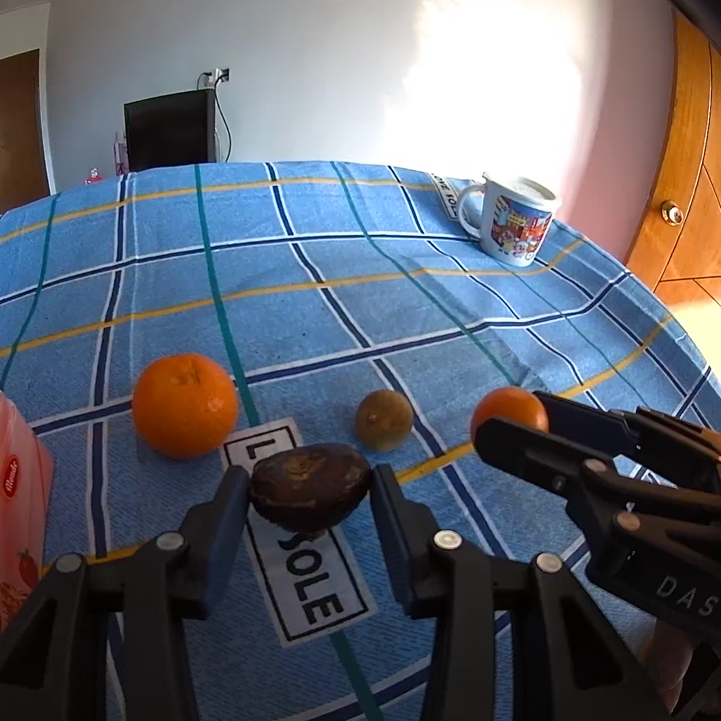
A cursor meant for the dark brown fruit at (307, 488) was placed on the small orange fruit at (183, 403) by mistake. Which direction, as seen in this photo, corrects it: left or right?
right
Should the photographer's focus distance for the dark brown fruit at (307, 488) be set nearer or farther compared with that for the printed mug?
nearer
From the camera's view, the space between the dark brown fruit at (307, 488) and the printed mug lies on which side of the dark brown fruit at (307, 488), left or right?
right
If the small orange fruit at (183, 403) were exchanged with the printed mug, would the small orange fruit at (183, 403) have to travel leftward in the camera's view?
no
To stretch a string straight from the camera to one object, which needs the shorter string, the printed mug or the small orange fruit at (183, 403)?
the small orange fruit
